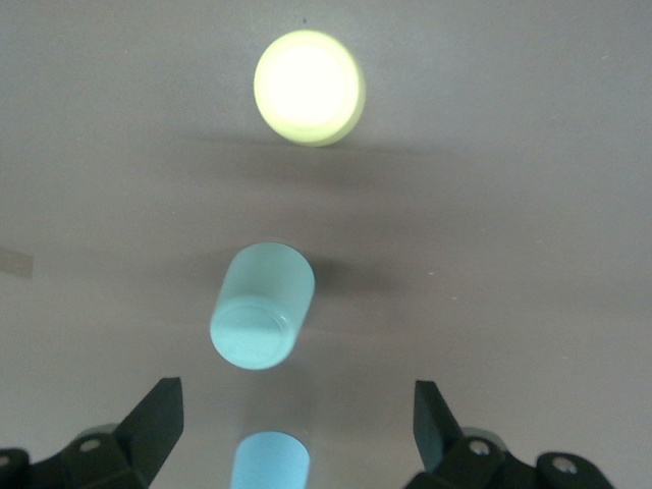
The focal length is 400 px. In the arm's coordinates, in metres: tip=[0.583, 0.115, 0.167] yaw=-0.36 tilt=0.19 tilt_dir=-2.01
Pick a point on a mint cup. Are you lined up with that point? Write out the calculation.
Mint cup: pixel (260, 305)
Going straight down, the gripper lands at: (316, 256)
Gap right in the picture ≈ -0.033 m
Gap up in the picture ≈ -0.003 m
Picture right, in the arm's axes = (cos(yaw), sin(yaw)) = (cos(-0.36), sin(-0.36)) = (0.936, -0.352)
Picture up, in the arm's axes = (-sin(yaw), cos(yaw)) = (0.352, 0.936)
Move = gap right * picture right + gap up * picture up = -0.033 * (0.936, -0.352) + (-0.003) * (0.352, 0.936) = (-0.032, 0.009) m
Goal = tip + move = (0.583, 0.115) + (-0.032, 0.009) = (0.551, 0.124) m
Length of the move = sqrt((-0.032)^2 + 0.009^2) = 0.033 m
Lined up (within 0.02 m)? 0.033 >= 0.02, so no
